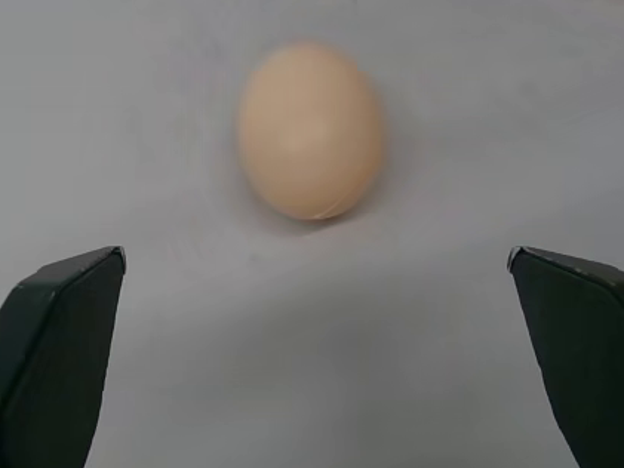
How far do you reckon pixel (x=544, y=59) is from pixel (x=243, y=42)? Report lengths in metres. No need to be exact. -> 0.09 m
need distance pixel (x=307, y=150) to pixel (x=191, y=80)
Report lengths in metres. No need to be exact. -> 0.06 m
does pixel (x=544, y=59) sit further than 0.1 m away from the lens
Write 1 for yes and 0 for no. -> 1
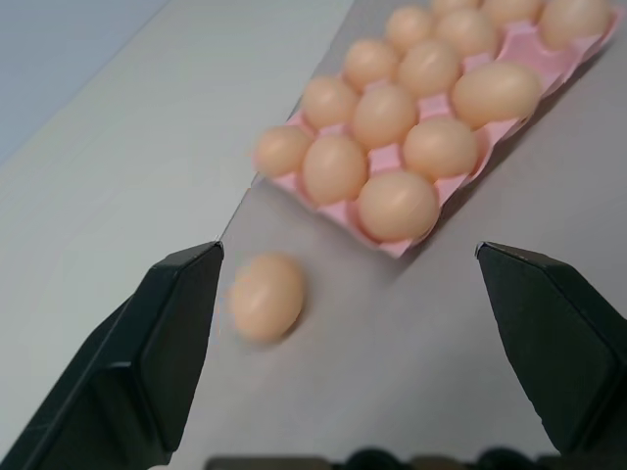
How far do you reckon pixel (x=543, y=23) is from pixel (x=83, y=214)? Report lengths in metres. No need to be exact. -> 0.38 m
need distance pixel (x=439, y=249) to pixel (x=6, y=282)
Report lengths in metres. No need to be exact. -> 0.34 m
does pixel (x=439, y=249) sit further than 0.1 m away from the lens
Write 1 for yes and 0 for no. -> 1
